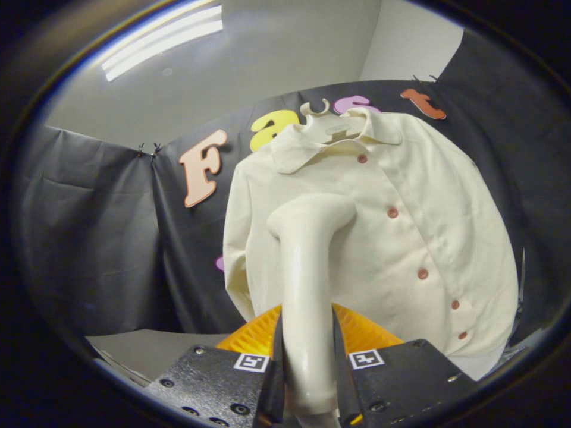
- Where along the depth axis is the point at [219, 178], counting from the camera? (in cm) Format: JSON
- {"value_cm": 68.7}
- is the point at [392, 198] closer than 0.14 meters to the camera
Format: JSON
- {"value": false}
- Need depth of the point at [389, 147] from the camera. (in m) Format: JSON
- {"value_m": 0.260}
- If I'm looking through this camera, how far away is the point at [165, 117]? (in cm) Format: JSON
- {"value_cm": 129.3}
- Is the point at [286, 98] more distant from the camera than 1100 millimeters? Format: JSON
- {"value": false}
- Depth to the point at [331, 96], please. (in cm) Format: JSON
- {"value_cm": 73.7}
